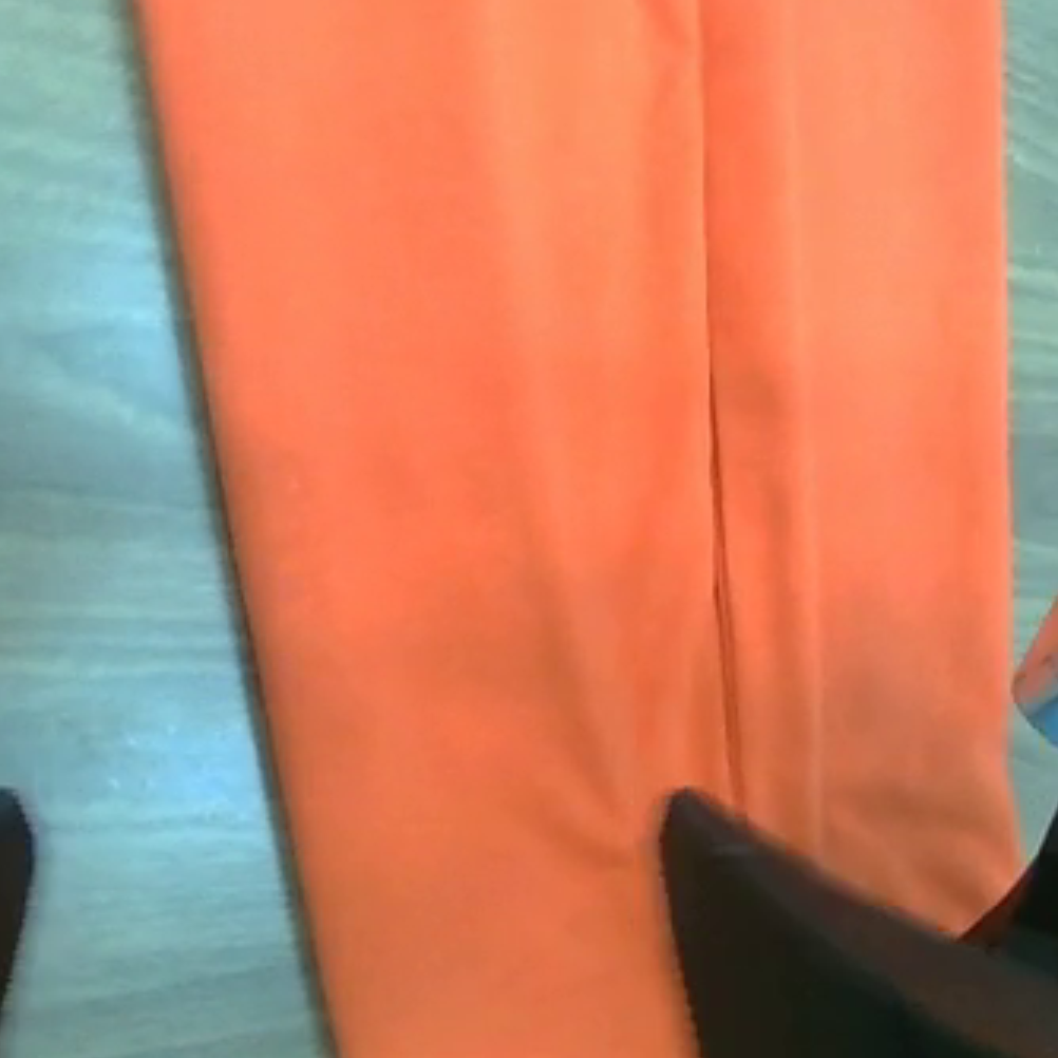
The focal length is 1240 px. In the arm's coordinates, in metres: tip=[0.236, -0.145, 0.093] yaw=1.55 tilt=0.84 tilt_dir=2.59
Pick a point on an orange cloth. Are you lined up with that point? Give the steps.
Orange cloth: pixel (587, 201)
Where the gripper would land if it went straight down: (122, 681)
Error right in the picture ≈ 0.097 m
Error up in the picture ≈ 0.089 m
Picture right, in the arm's axes = (cos(yaw), sin(yaw)) = (cos(1.55), sin(1.55)) = (0.021, 1.000)
Picture up, in the arm's axes = (-sin(yaw), cos(yaw)) = (-1.000, 0.021)
Move = error right × picture right + error up × picture up = 0.097 × (0.021, 1.000) + 0.089 × (-1.000, 0.021) = (-0.087, 0.099) m
Goal = tip + move = (0.236, -0.145) + (-0.087, 0.099) = (0.149, -0.046) m
Length of the move = √((-0.087)² + 0.099²) = 0.132 m
Lined up (within 0.02 m)? 0.132 ≥ 0.02, so no
